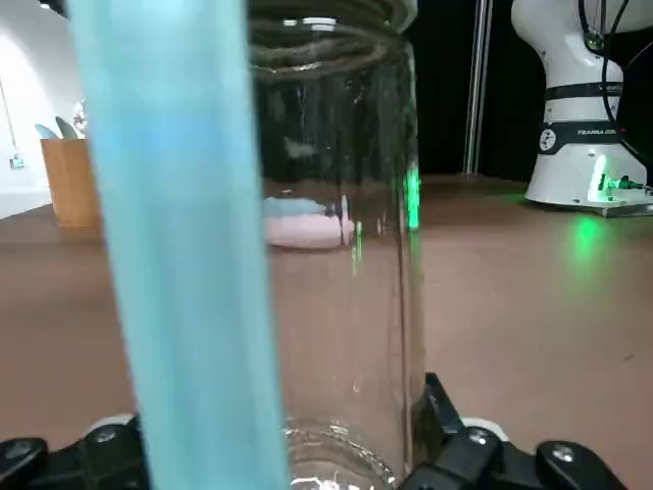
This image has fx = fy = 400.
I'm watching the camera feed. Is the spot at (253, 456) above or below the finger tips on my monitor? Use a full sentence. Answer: The spot at (253, 456) appears below the finger tips in the picture.
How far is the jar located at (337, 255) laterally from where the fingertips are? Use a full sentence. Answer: The lateral offset of the jar located at (337, 255) from the gripper fingertips is 0.4 in to the right.
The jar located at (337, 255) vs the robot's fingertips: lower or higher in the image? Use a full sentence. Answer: In the image, the jar located at (337, 255) appears higher than the robot's fingertips.
